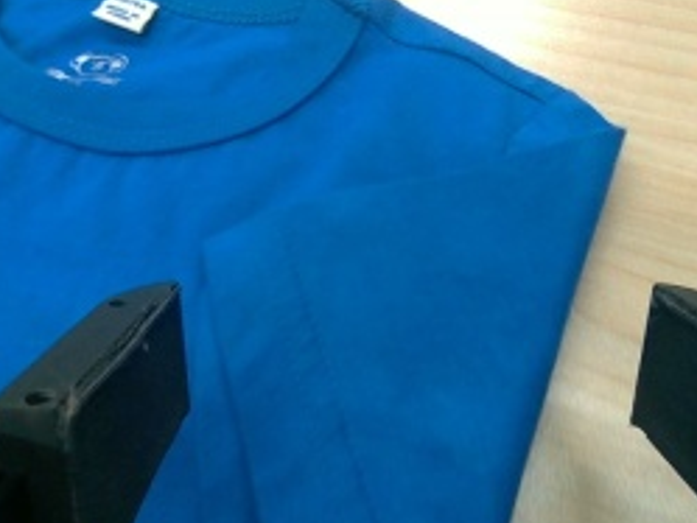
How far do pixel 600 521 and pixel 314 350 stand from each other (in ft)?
0.203

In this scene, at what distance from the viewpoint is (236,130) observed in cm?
15.9

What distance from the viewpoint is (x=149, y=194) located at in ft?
0.491

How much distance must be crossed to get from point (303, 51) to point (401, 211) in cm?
6.5

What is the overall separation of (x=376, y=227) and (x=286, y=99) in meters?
0.053

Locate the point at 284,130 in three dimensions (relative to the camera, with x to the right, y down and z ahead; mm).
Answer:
(-17, -34, 159)

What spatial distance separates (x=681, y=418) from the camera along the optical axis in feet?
0.269

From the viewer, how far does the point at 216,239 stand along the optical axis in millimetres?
136

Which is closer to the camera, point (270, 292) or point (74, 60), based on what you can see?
point (270, 292)

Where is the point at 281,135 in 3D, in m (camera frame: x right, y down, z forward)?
(-0.017, -0.032, 0.158)

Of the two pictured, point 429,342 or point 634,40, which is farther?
point 634,40

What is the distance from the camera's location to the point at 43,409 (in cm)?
6.1

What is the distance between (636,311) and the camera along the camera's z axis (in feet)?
0.435

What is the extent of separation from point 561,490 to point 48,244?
123 millimetres

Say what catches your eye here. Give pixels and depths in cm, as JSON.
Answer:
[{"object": "folded sleeve", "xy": [393, 317], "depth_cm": 12.3}]

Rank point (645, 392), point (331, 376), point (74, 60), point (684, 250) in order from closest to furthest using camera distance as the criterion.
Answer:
point (645, 392) → point (331, 376) → point (684, 250) → point (74, 60)

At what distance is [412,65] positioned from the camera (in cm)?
16.8

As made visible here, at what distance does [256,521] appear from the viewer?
104 mm
